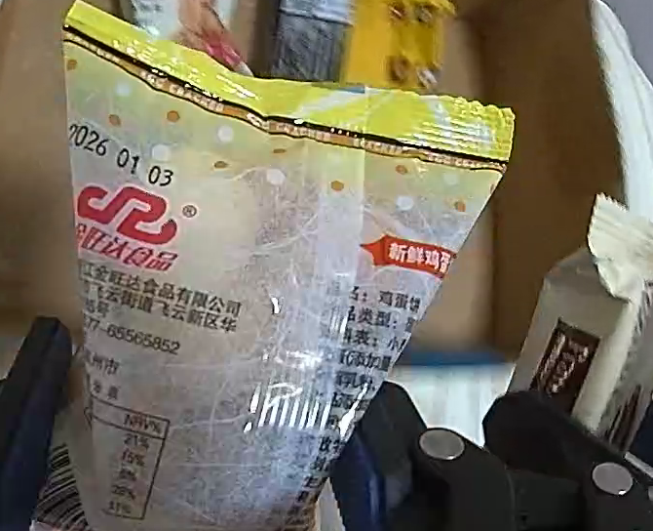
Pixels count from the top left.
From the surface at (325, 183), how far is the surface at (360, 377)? 1.3 inches
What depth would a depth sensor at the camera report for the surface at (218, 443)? 3.8 inches
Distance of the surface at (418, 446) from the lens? 3.5 inches
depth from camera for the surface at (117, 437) 3.8 inches
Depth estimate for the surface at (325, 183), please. 3.4 inches
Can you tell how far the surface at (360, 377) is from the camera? 3.8 inches
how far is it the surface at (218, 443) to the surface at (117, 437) 0.7 inches
